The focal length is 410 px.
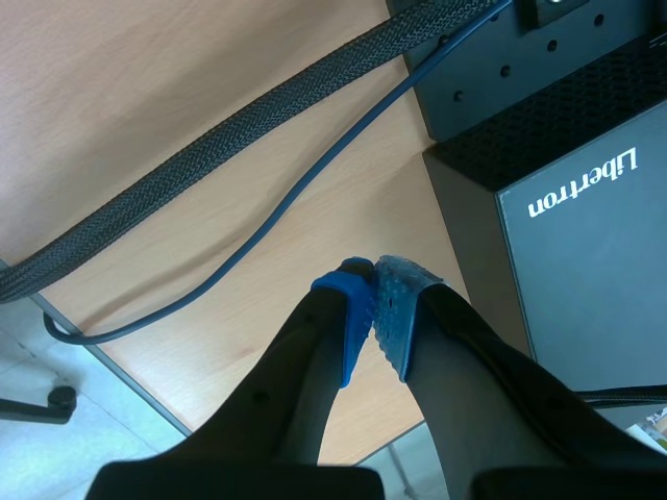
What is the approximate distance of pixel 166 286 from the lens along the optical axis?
0.797 feet

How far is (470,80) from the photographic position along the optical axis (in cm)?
22.7

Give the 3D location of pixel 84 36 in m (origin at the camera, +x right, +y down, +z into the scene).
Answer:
(-0.109, -0.096, 0.175)

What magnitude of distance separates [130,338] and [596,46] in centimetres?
32.9

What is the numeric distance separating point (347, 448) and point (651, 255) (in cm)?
26.9

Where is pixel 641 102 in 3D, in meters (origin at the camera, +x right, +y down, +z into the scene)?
(0.142, -0.072, 0.188)

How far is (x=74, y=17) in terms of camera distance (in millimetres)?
171

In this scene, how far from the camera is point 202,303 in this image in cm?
25.4

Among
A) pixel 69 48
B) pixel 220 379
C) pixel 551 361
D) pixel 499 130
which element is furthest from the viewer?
pixel 220 379

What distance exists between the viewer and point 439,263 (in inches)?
11.38

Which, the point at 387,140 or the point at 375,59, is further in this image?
the point at 387,140

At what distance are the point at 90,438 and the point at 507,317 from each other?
51.56 inches

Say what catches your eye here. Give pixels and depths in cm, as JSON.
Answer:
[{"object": "black box", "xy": [584, 241], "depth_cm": 20.9}]

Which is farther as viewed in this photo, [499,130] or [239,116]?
[499,130]

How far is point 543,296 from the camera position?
0.721ft

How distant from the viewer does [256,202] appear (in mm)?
234

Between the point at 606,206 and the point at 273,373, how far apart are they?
0.653 ft

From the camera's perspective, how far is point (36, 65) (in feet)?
0.576
